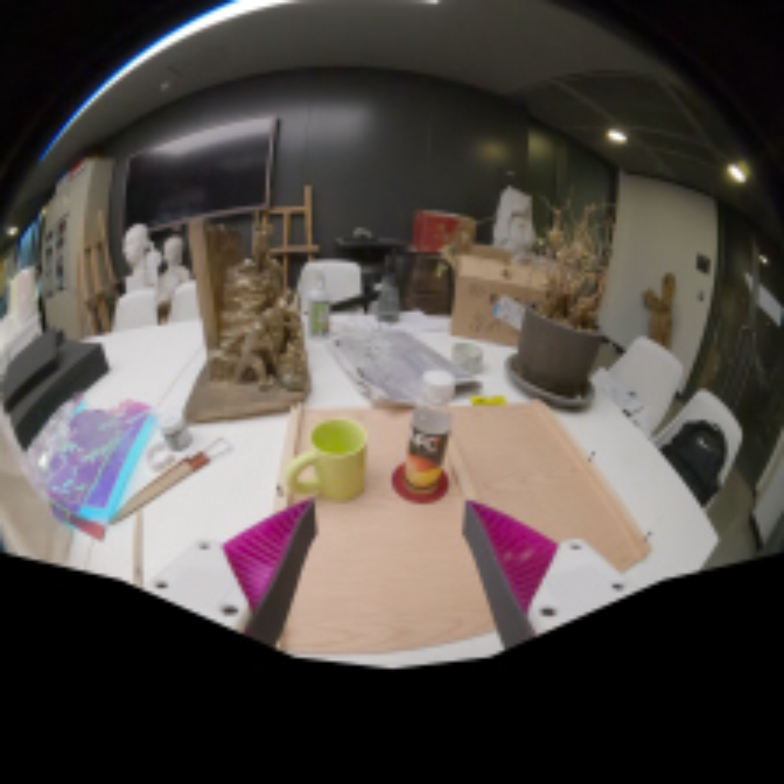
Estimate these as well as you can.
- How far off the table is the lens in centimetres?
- 37.2 cm.
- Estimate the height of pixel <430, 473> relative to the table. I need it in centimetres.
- 4.9 cm.
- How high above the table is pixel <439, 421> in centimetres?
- 13.6 cm.
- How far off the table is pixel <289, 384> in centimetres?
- 4.8 cm.
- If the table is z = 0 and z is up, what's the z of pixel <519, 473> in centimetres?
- 0.0 cm.
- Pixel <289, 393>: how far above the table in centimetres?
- 3.3 cm.
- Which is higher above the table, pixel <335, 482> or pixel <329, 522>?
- Pixel <335, 482>.
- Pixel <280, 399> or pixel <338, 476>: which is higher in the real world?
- Pixel <338, 476>.
